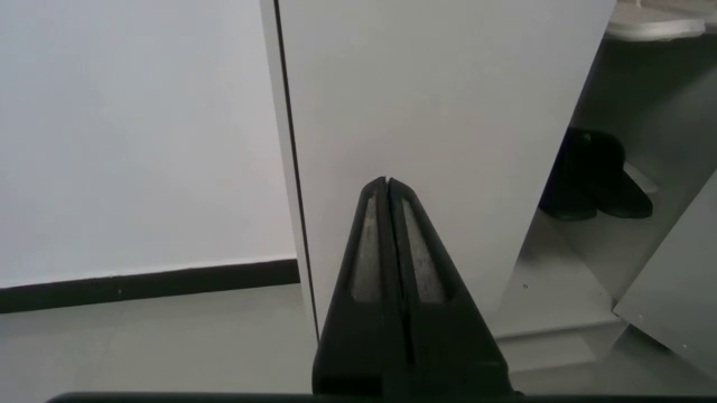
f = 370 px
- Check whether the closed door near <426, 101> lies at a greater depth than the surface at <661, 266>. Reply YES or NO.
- NO.
